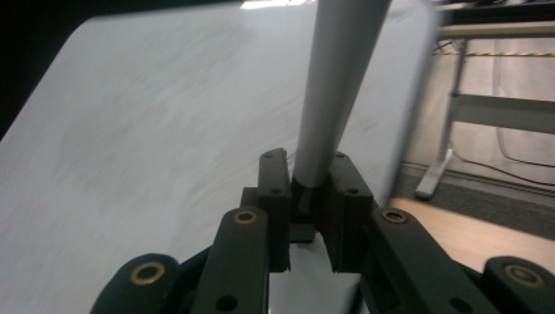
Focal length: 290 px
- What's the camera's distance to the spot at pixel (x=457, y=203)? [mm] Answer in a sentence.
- In this image, the depth of the spot at pixel (x=457, y=203) is roughly 1303 mm.
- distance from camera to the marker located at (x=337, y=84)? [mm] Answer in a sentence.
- The depth at the marker located at (x=337, y=84) is 58 mm.
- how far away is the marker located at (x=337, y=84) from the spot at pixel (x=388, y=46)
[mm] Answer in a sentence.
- The estimated distance from the marker located at (x=337, y=84) to the spot at pixel (x=388, y=46) is 96 mm.
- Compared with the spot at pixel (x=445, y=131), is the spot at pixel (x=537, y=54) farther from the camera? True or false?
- True.
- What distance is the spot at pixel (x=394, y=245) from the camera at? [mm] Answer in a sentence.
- Relative to the camera, the spot at pixel (x=394, y=245) sits at a depth of 61 mm.
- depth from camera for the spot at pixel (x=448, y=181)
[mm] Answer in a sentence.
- Relative to the camera, the spot at pixel (x=448, y=181) sits at a depth of 1446 mm.
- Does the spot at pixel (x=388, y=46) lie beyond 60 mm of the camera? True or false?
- True.
